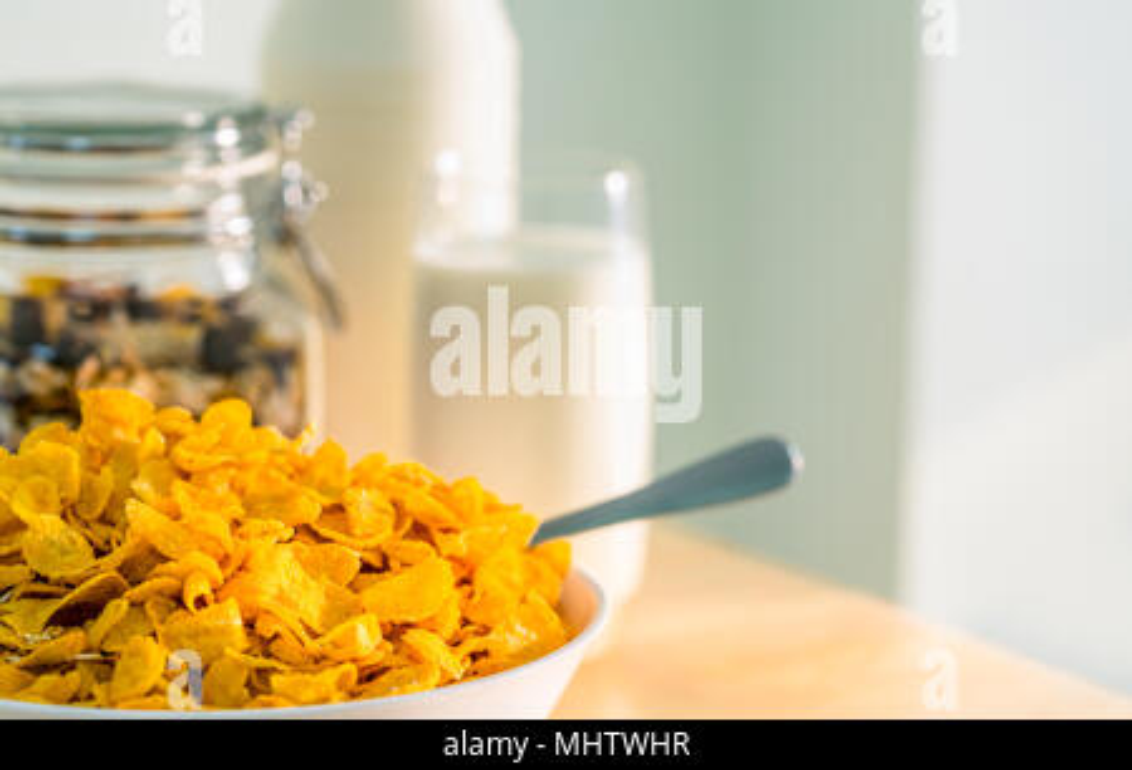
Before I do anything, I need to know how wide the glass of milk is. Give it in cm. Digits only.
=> 7.0
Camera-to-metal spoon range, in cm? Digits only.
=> 60.9
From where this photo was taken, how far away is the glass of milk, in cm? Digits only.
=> 75.2
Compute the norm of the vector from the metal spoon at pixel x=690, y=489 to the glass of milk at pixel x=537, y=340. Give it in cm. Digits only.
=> 15.2
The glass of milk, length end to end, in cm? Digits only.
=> 13.3
